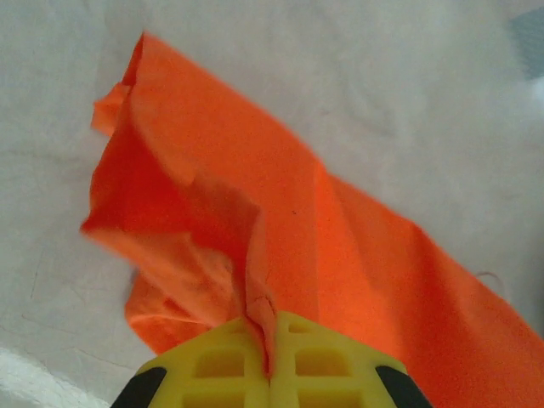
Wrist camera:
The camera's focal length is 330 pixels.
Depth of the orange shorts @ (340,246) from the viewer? approximately 0.278 m
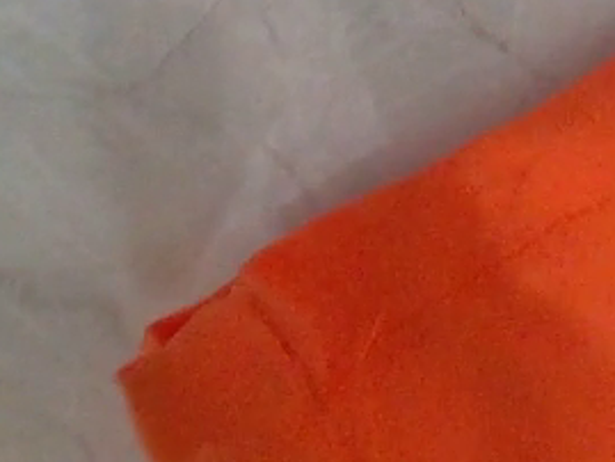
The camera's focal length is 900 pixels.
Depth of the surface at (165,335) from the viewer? approximately 0.104 m
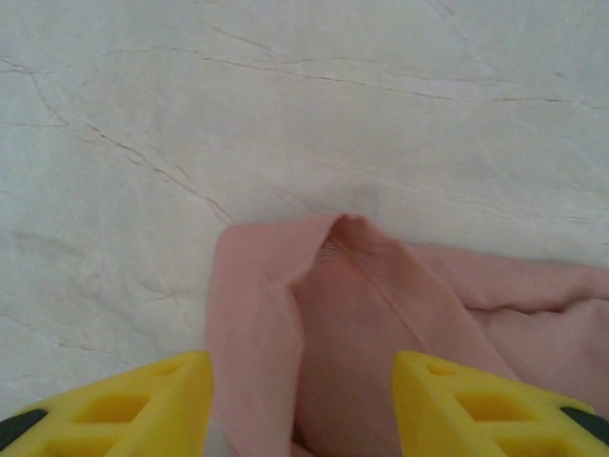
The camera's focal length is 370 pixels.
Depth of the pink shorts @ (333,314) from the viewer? approximately 0.142 m
